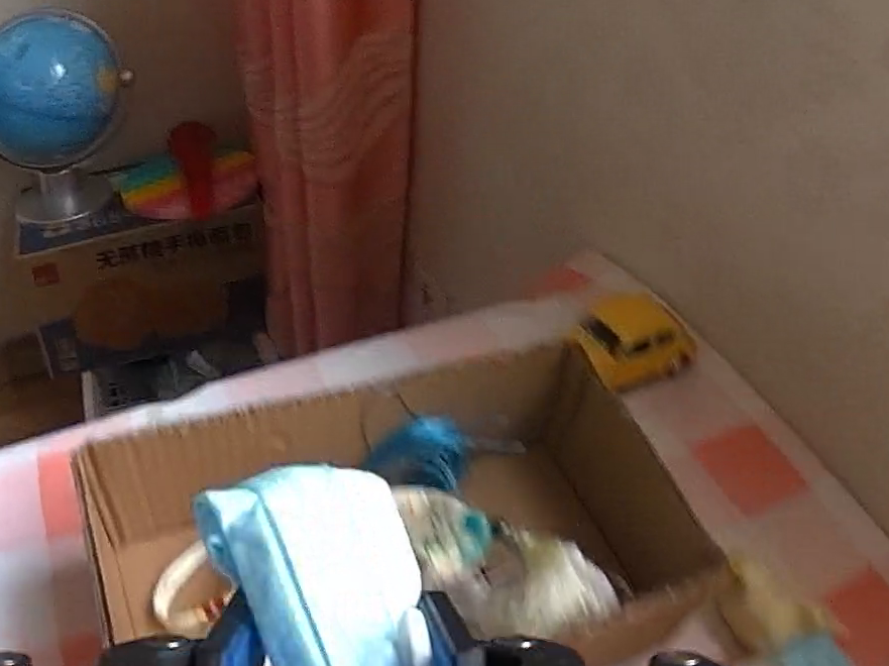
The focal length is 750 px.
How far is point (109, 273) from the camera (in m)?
0.935
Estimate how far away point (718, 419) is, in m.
0.399
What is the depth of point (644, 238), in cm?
49.3
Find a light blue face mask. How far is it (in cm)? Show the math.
Location: (314, 545)
Edge pixels: (271, 662), (416, 606)
Span in the image = √((416 - 271)² + (662 - 606)²) = 155 px
True span ≈ 2.7 cm
Depth = focal length × true span / span in the image = 750 × 2.7 / 155 = 13.1 cm
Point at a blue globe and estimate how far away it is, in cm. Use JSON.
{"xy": [45, 81], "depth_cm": 77.6}
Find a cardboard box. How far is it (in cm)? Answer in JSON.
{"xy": [112, 286], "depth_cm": 94.7}
